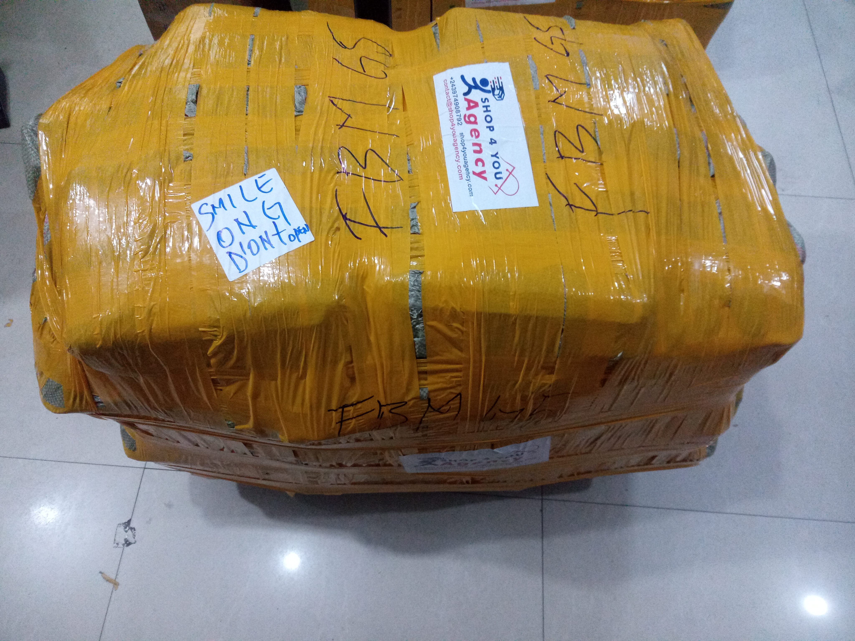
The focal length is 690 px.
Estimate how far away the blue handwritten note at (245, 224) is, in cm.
78.4
